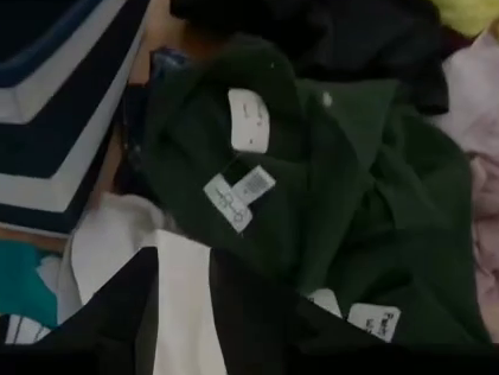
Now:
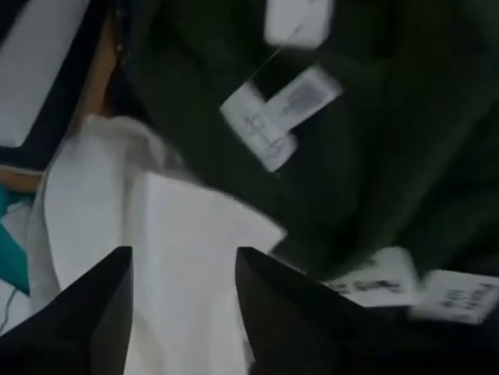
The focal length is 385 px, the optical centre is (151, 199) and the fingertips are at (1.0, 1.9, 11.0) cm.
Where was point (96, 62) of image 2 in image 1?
[107, 155]
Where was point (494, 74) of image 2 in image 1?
[365, 171]
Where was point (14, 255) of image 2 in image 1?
[44, 298]
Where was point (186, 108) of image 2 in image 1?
[180, 189]
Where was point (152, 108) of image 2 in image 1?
[155, 189]
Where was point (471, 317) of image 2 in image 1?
[383, 339]
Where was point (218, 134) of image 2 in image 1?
[203, 205]
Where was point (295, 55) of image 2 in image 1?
[250, 157]
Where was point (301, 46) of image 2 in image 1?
[254, 151]
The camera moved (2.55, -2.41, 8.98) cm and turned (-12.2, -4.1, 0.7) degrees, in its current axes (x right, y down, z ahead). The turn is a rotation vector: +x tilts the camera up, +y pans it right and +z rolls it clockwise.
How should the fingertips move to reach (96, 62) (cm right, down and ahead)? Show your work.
Same point in image 1: (107, 155)
Lens distortion: small
Without the rotation = (107, 155) rotated by (12.2, 4.1, -0.7) degrees = (132, 69)
Disparity in x = 132 - 96 = 36 px
Pixels from centre = 132 - 151 = -19 px
Depth = (focal length · move right - pixels from centre · move ahead) / disparity = (385 · 2.55 - (-19) · 8.98) / 36 = (981.75 - (-170.62)) / 36 = 1152.37 / 36 = 32.0 cm
Right of the camera = (x - centre x) · depth / focal length = (96 - 151) · 32.0 / 385 = -4.6 cm
Down from the camera = (y - centre y) · depth / focal length = (62 - 199) · 32.0 / 385 = -11.4 cm
From the fingertips = (right, down, depth) - fingertips = (-4.6, -11.4, 32.0) - (1.0, 1.9, 11.0) = (-5.6, -13.3, 21.0) cm
Between the fingers? no
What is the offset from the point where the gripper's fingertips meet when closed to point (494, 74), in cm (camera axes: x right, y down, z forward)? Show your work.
Same point in image 1: (365, 171)
Lens distortion: small
Without the rotation = (365, 171) rotated by (12.2, 4.1, -0.7) degrees = (412, 80)
Disparity in x = 412 - 494 = -82 px
Pixels from centre = 412 - 151 = 261 px
Depth = (focal length · move right - pixels from centre · move ahead) / disparity = (385 · 2.55 - 261 · 8.98) / (-82) = (981.75 - 2343.78) / (-82) = -1362.03 / (-82) = 16.6 cm
Right of the camera ≈ 15.0 cm
Down from the camera ≈ -5.5 cm
From the fingertips = (right, down, depth) - fingertips = (15.0, -5.5, 16.6) - (1.0, 1.9, 11.0) = (14.0, -7.4, 5.6) cm
Between the fingers? no
